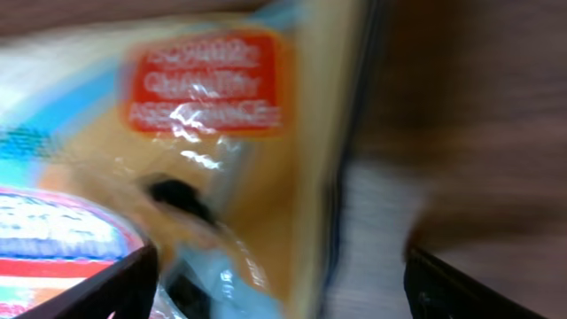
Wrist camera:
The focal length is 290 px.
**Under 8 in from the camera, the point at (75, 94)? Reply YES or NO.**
YES

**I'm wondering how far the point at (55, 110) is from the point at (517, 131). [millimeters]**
~135 mm

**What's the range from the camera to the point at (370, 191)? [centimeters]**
~8.8 cm

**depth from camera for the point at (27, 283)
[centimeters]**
~11.3 cm

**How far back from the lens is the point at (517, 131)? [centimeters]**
~7.0 cm

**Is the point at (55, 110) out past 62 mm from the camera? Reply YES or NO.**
YES

